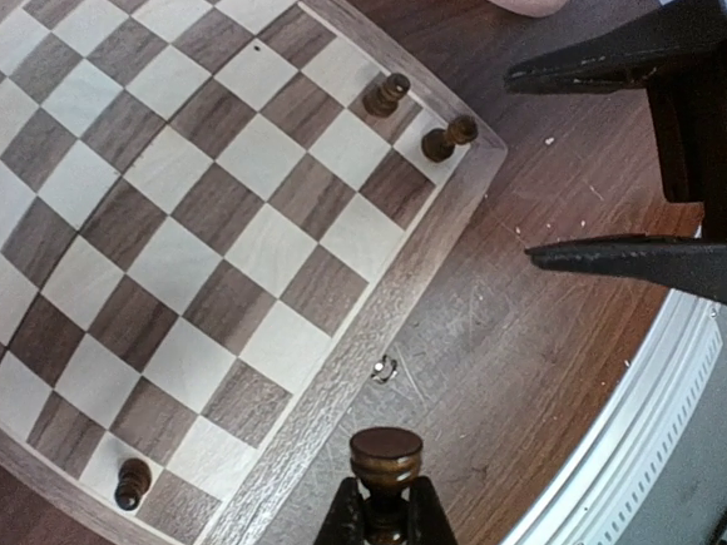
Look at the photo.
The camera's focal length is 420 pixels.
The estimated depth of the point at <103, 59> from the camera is 157 mm.
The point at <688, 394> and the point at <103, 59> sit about 518 mm from each other.
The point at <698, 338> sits 326 mm from the camera.
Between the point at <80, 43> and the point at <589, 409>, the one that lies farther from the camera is the point at <589, 409>.
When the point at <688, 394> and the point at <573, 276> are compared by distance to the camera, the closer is the point at <573, 276>.
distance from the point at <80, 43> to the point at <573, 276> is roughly 326 mm
